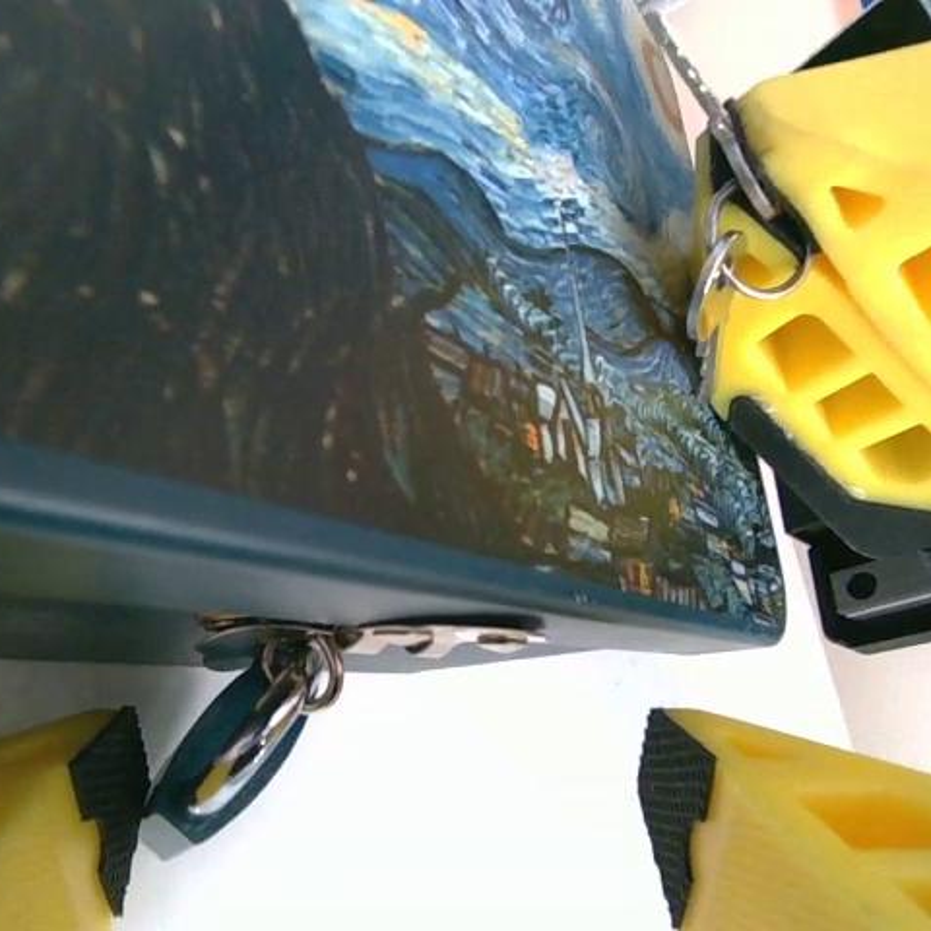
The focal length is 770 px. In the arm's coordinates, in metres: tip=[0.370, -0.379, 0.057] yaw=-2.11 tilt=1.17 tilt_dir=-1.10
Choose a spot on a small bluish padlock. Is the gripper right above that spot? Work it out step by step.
Small bluish padlock: at (225, 753)
Where the gripper would land: (182, 764)
Offset right in the image ≈ -0.015 m (as if seen from straight overhead; perspective puts the point's pixel right of the landing spot)
Offset up in the image ≈ -0.001 m
Image right, in the arm's axes = (cos(yaw), sin(yaw)) = (cos(-2.11), sin(-2.11)) = (-0.513, -0.858)
Image up, in the arm's axes = (-sin(yaw), cos(yaw)) = (0.858, -0.513)
Move = offset right · image right + offset up · image up = -0.015 · (-0.513, -0.858) + (-0.001) · (0.858, -0.513) = (0.007, 0.013) m
New position = tip + move = (0.370, -0.379) + (0.007, 0.013) = (0.377, -0.366) m
Distance to move = √(0.007² + 0.013²) = 0.015 m
Lined up (within 0.02 m)? 0.015 < 0.02, so yes
